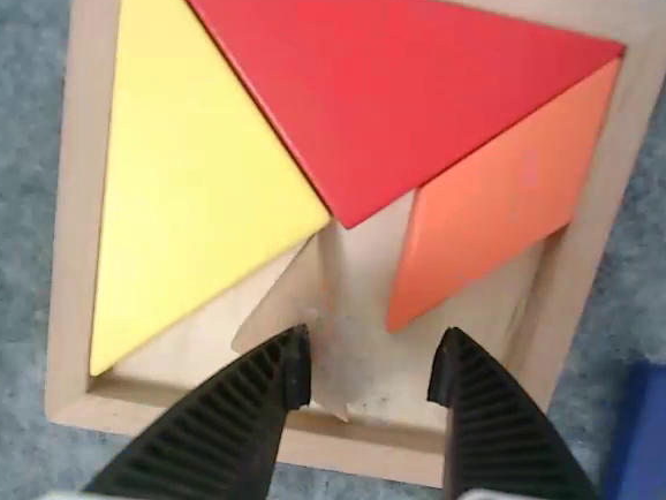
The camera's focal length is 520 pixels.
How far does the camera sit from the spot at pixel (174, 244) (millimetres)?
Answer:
That's 127 millimetres.
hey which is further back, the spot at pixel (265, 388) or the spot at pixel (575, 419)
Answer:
The spot at pixel (575, 419) is further away.
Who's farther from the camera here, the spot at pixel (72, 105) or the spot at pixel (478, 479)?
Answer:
It's the spot at pixel (72, 105).
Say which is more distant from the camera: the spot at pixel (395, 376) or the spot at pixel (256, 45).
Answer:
The spot at pixel (395, 376) lies farther out.
